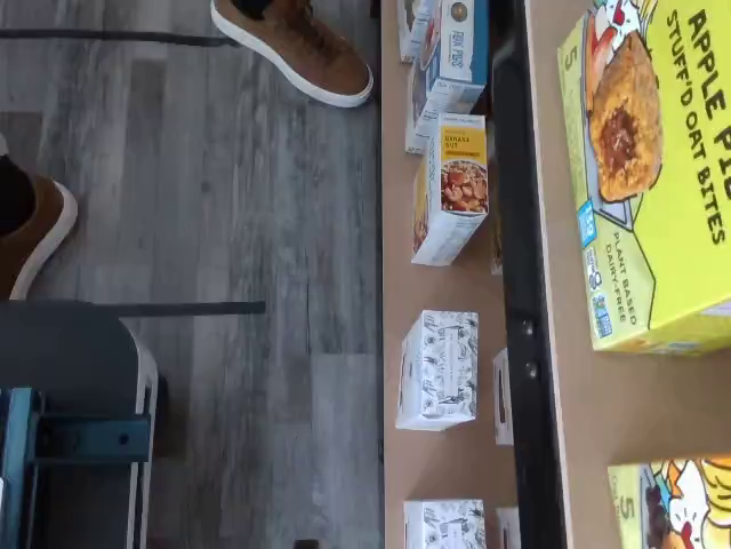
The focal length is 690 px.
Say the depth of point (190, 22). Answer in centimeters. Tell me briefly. 113.9 cm or so.
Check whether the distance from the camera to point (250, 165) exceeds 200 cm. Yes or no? no
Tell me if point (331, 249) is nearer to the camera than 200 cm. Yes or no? yes
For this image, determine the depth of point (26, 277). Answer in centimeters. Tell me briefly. 99.1 cm, roughly.
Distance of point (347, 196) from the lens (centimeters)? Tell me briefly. About 107.3 cm.
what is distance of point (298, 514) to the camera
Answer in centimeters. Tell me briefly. Approximately 95.6 cm.
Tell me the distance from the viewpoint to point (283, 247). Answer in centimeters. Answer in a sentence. It's roughly 104.7 cm from the lens.
